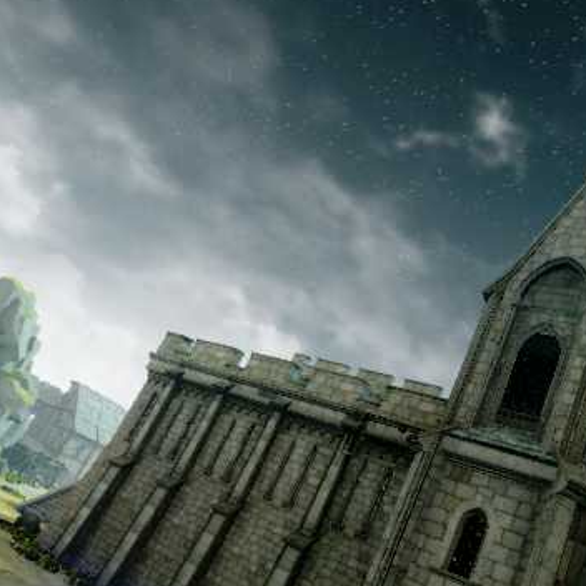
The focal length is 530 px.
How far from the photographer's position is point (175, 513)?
67.7ft

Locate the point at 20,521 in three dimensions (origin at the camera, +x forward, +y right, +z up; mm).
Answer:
(24338, -12040, -10424)

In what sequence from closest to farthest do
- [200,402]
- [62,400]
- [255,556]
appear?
[255,556] → [200,402] → [62,400]

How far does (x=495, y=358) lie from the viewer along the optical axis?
51.9ft

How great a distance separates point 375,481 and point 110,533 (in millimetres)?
11343

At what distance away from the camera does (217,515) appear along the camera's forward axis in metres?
19.1

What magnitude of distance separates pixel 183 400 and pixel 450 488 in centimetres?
1380

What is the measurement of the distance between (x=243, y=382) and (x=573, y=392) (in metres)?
13.4

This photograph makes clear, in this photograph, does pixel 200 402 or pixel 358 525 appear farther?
pixel 200 402

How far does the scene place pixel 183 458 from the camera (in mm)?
21887

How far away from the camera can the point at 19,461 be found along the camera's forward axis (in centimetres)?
6264

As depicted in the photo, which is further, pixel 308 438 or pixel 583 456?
pixel 308 438

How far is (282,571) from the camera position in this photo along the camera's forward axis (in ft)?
54.1

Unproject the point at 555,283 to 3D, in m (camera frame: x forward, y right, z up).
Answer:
(16.93, 8.72, 0.27)

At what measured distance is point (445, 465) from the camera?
570 inches

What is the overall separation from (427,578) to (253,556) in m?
7.27

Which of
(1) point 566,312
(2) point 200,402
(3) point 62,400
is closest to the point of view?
(1) point 566,312

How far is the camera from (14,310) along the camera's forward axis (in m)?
64.4

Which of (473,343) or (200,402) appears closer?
(473,343)

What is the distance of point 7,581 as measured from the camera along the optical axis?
1566 centimetres

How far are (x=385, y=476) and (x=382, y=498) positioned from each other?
0.80 m

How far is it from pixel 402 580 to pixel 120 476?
14.0 metres

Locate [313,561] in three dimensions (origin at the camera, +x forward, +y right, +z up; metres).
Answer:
(16.76, 0.68, -9.10)
